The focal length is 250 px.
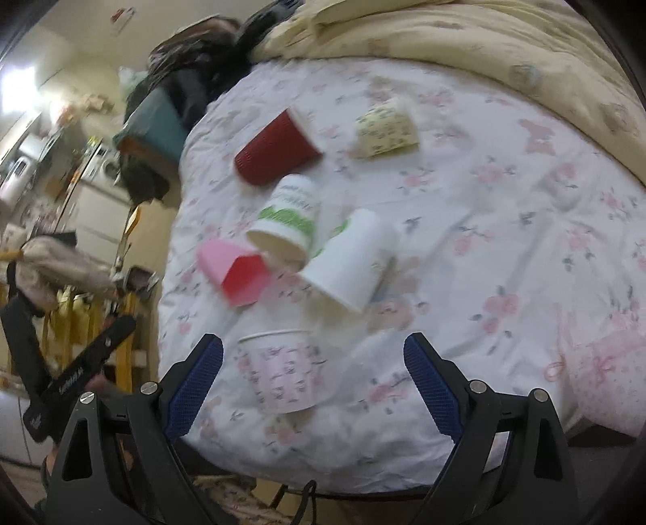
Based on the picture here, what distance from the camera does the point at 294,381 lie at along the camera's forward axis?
19.3 centimetres

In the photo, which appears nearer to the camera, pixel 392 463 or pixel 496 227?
pixel 392 463

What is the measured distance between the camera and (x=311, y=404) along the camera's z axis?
0.642 feet

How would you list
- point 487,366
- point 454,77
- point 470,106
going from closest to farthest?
point 487,366, point 470,106, point 454,77

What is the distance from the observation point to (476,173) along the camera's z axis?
0.699ft

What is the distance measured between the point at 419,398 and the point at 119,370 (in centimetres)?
166.5

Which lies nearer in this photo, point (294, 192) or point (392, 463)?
point (392, 463)

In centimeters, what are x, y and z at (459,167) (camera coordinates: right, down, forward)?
(16.3, -11.3, 22.7)

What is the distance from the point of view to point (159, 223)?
166.9 centimetres

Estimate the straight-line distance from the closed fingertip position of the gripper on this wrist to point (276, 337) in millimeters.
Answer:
80

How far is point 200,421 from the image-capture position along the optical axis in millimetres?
259

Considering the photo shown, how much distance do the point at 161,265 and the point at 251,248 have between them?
1441 millimetres

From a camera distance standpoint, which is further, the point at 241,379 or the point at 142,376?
the point at 142,376

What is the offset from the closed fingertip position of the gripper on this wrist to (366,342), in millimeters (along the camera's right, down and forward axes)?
(47, 30, 87)

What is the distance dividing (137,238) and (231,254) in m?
2.203

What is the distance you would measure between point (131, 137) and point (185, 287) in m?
0.428

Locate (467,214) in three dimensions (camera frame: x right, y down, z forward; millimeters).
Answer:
(154, -55, 211)

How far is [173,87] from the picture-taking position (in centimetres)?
56.2

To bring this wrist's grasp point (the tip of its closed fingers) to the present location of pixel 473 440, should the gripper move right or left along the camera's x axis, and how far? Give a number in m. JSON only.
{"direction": "right", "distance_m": 0.043}

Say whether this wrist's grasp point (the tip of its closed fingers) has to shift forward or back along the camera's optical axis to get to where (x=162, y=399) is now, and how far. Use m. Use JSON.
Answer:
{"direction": "back", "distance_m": 0.064}

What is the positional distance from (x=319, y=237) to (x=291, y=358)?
0.147 meters

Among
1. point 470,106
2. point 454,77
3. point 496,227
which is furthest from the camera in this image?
point 454,77

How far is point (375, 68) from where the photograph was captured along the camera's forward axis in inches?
13.45

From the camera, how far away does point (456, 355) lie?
0.565 ft

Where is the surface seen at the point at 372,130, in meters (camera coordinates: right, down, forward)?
(0.069, -0.161, 0.251)

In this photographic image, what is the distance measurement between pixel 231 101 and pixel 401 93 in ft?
1.601

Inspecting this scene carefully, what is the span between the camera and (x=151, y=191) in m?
0.807
